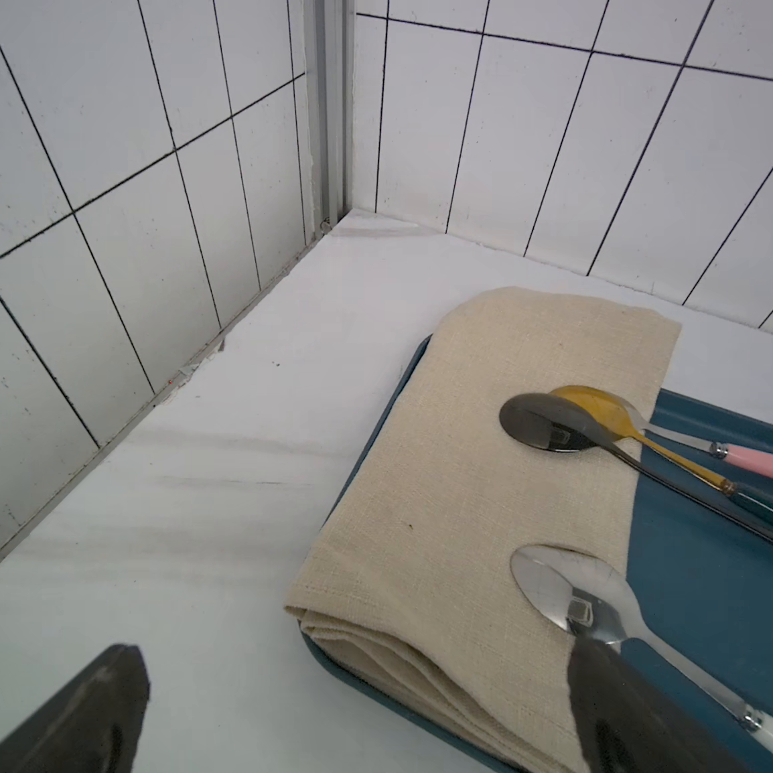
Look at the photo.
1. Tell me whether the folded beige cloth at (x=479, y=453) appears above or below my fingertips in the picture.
Above
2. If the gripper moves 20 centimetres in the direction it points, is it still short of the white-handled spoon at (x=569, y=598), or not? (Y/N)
N
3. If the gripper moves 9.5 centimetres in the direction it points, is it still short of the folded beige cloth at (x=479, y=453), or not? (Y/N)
Y
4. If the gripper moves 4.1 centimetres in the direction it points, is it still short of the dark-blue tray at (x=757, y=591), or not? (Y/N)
Y
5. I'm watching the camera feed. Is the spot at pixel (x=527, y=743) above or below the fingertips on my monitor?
Below
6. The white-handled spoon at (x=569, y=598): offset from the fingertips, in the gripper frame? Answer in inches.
Right: 4 inches / down: 3 inches / forward: 3 inches
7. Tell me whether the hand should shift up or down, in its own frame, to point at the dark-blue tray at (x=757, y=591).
Down
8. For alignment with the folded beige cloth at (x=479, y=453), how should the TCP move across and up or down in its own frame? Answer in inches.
Right: 3 inches / down: 2 inches
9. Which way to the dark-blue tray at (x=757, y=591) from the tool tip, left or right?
Right
